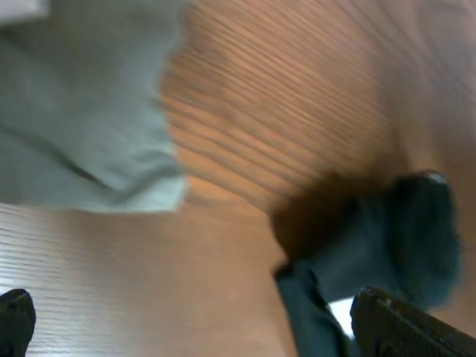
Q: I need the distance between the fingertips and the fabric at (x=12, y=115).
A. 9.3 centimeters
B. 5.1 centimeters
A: A
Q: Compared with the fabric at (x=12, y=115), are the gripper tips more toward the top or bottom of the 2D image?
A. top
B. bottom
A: B
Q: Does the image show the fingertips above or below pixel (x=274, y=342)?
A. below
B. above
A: B
